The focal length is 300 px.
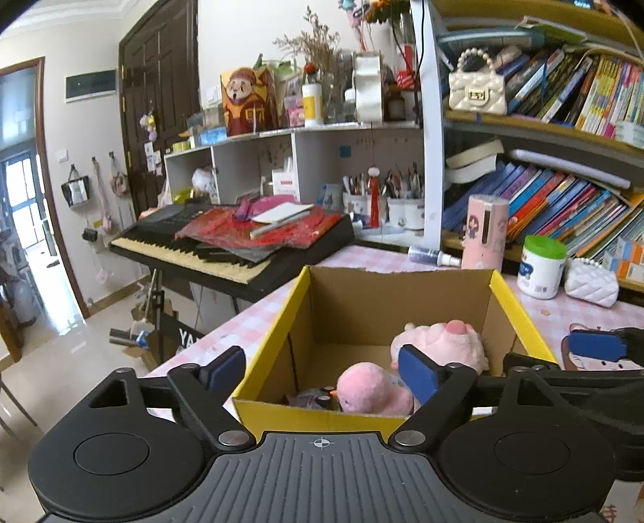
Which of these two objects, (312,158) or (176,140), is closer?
(312,158)

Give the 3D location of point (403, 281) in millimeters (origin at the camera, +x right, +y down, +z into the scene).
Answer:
(94, 5, 349)

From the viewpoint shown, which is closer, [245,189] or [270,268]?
[270,268]

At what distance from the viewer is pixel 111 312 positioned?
76.38 inches

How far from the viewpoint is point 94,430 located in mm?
50

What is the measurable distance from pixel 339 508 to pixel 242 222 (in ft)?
2.531

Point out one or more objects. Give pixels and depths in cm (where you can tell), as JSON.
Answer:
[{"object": "grey-purple toy", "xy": [309, 401]}, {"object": "spray bottle", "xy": [432, 255], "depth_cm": 60.7}, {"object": "smaller pink plush", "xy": [369, 389], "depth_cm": 23.1}, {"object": "pink pig plush", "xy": [439, 346], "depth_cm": 27.6}]

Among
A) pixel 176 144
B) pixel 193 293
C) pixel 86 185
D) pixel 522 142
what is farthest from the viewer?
pixel 86 185

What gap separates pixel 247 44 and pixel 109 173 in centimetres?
164.2

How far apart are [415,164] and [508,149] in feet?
1.099

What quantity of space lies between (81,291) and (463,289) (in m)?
2.566

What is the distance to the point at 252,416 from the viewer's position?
0.597ft

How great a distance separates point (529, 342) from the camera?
216 mm

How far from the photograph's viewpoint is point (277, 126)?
0.894 metres

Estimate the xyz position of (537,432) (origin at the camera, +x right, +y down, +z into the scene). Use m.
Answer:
(0.051, 0.037, 0.052)

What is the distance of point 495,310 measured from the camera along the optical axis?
0.314 meters

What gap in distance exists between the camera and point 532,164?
0.516m

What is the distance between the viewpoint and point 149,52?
1320 millimetres
